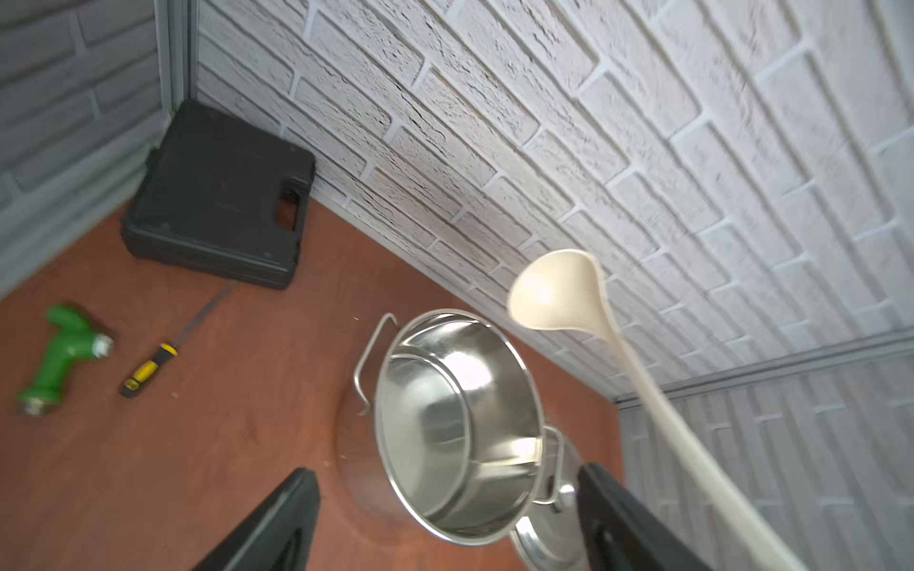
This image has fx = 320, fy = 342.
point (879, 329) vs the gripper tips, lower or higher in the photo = higher
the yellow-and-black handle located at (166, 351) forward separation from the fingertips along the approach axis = 25.1 cm
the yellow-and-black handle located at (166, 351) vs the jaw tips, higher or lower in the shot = higher
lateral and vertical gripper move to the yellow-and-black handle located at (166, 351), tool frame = 34.0 cm to the left and 14.3 cm down
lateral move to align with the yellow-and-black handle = 34.0 cm to the left
